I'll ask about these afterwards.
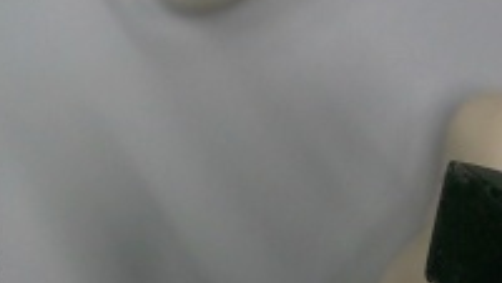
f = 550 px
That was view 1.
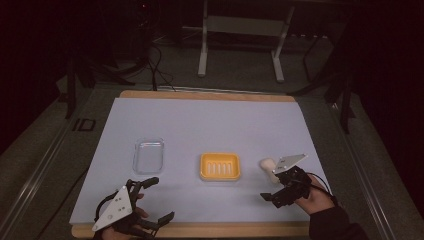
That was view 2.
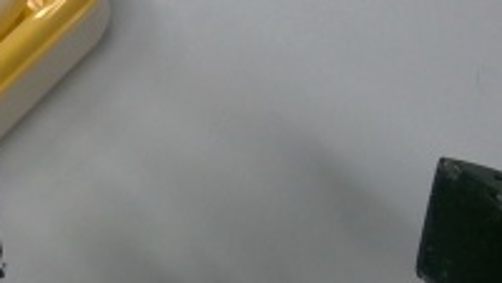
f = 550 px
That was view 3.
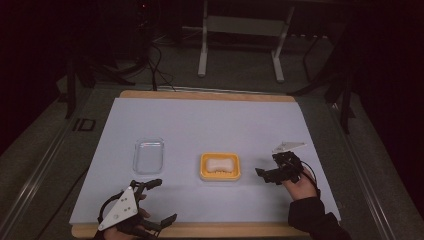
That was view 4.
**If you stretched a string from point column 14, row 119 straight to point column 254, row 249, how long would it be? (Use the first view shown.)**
9.9 cm

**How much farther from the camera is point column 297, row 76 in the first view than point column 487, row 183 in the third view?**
12.6 cm

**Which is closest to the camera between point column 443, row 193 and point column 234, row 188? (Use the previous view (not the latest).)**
point column 443, row 193

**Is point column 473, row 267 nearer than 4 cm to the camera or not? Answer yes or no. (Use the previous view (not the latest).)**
no

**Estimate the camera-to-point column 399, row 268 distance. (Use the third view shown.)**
17.6 cm

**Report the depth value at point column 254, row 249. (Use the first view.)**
19.1 cm

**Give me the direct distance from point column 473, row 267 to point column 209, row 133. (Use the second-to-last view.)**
10.9 cm

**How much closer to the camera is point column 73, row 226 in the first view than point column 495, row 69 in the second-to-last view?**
3.0 cm

